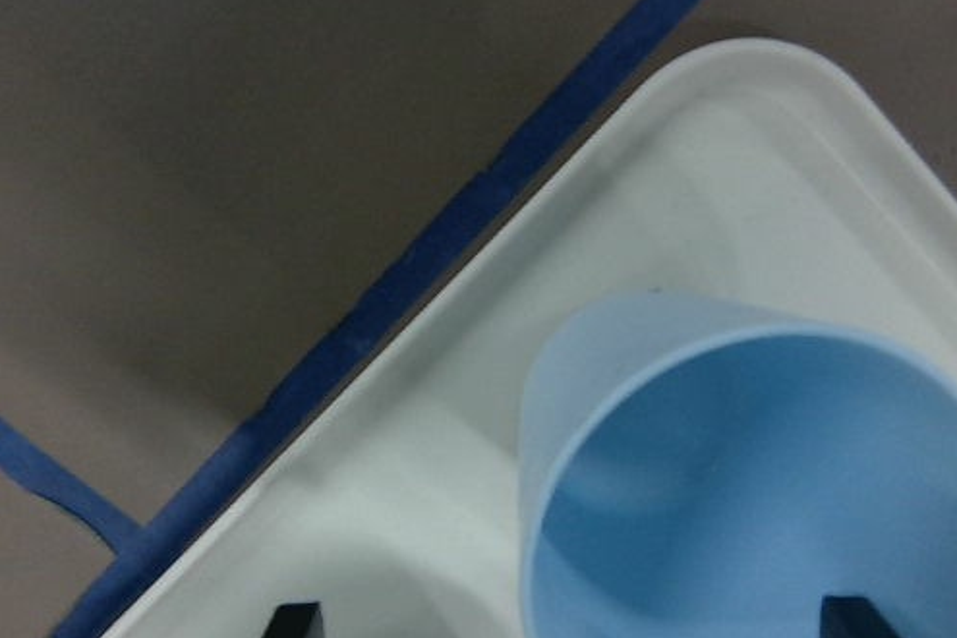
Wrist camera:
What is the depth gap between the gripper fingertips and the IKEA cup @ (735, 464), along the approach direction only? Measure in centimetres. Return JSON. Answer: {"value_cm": 5.3}
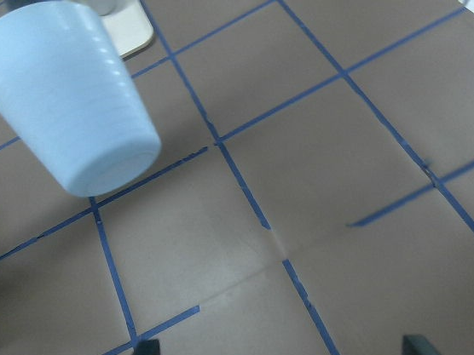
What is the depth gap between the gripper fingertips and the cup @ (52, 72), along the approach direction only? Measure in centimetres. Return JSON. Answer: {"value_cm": 8.5}
